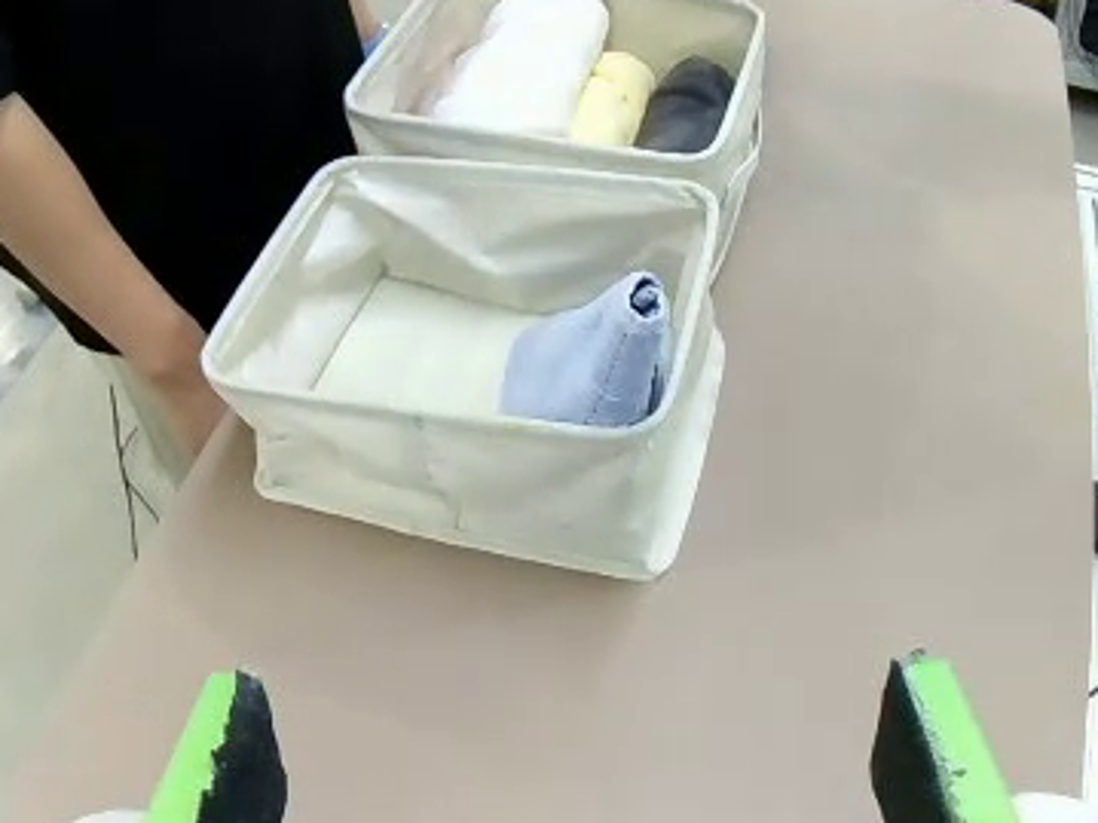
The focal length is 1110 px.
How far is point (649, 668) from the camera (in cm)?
62.5
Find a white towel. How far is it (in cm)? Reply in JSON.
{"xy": [515, 84], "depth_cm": 78.2}
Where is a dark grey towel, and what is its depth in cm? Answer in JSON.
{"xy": [692, 99], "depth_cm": 85.4}
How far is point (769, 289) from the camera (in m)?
0.82
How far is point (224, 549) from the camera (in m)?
0.69
